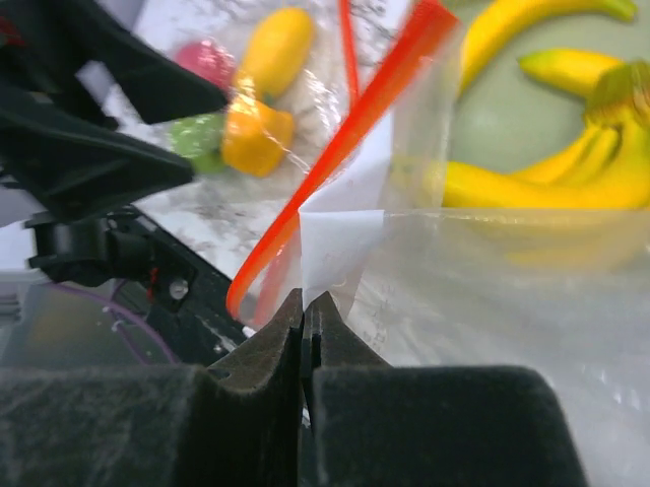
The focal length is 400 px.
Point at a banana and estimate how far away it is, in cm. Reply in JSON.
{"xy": [574, 71], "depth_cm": 30.5}
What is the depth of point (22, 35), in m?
0.220
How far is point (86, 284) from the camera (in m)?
0.483
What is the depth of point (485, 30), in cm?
34.0
